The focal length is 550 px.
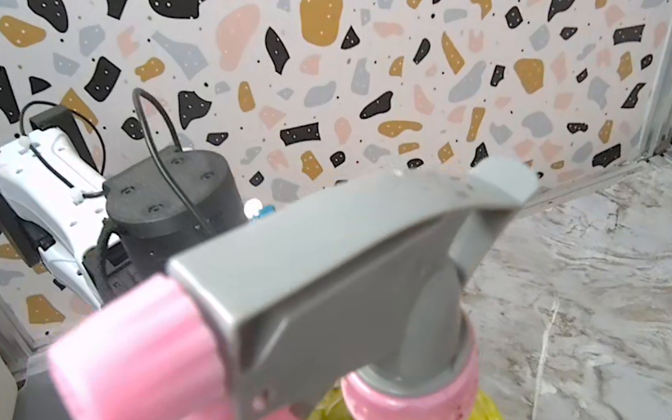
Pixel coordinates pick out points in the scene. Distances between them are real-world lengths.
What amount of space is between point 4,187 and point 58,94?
197 millimetres

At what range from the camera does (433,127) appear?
2.605ft

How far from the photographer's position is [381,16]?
696 mm

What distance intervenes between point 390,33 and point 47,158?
1.415ft

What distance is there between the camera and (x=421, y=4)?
704 mm

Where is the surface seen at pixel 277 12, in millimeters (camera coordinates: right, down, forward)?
(-63, -202, 654)

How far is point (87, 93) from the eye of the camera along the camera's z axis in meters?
0.627

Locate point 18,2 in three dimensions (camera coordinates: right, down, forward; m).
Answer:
(-0.303, -0.181, 0.568)

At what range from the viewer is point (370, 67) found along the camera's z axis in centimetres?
72.1

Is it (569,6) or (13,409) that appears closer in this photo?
(13,409)

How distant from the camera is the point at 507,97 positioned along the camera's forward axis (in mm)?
809

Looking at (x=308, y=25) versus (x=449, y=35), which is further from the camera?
(x=449, y=35)

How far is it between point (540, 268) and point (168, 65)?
1.698 ft

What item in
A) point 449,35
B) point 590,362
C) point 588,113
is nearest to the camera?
point 590,362

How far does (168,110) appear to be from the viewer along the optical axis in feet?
2.166

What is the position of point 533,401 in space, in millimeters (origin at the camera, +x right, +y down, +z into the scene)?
(217, 196, 574)

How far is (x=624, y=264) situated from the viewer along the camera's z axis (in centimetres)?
71.3

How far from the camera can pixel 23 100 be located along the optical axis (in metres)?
0.606

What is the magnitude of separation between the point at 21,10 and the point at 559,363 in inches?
25.83

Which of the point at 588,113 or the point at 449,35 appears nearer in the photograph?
the point at 449,35

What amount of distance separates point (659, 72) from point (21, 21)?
2.823 ft

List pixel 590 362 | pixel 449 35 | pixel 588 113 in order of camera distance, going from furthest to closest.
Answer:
1. pixel 588 113
2. pixel 449 35
3. pixel 590 362

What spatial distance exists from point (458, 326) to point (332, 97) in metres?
0.637
